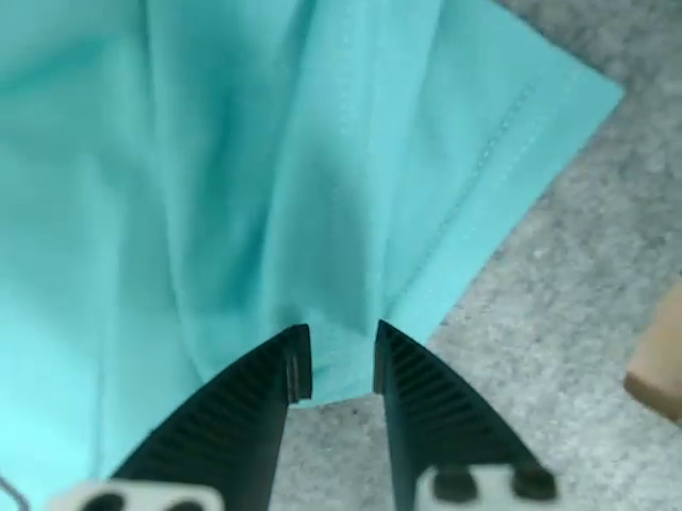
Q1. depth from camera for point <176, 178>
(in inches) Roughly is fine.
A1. Roughly 5 in.

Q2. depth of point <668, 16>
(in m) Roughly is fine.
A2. Around 0.10 m.

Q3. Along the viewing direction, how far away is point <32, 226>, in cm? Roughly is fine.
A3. Roughly 12 cm from the viewpoint.

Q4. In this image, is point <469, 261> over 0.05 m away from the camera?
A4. yes

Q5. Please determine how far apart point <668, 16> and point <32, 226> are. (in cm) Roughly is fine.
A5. The distance is about 15 cm.

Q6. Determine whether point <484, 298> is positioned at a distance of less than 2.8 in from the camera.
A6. no

